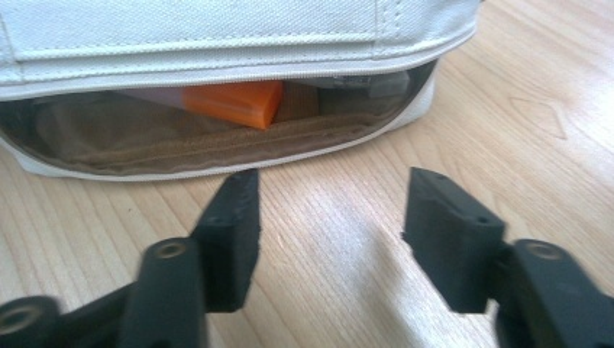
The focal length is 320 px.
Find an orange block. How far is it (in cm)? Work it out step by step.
Pixel: (233, 102)
Opposite edges: (184, 105), (278, 105)
Span in pixels = 278 - 184 = 94 px
True span ≈ 4.4 cm
Distance = focal length · true span / span in pixels = 320 · 4.4 / 94 = 15.0 cm
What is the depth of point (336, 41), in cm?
10.7
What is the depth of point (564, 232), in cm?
13.0
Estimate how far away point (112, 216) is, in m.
0.139
